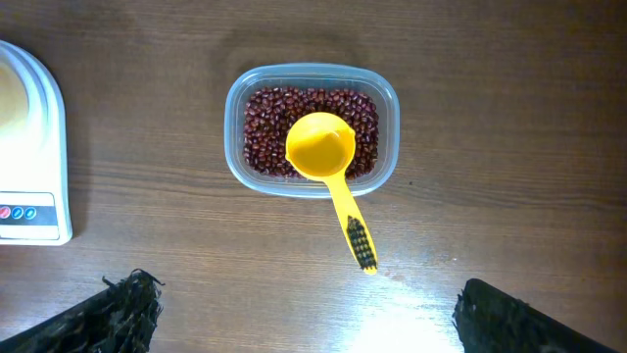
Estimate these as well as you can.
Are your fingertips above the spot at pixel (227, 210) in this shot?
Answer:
No
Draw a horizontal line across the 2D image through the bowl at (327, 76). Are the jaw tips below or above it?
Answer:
Below
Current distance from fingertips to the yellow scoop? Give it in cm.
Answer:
21.8 centimetres
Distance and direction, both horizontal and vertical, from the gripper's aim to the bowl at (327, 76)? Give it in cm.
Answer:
Right 1.4 centimetres, then up 3.2 centimetres
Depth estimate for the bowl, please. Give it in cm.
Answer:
29.9 centimetres
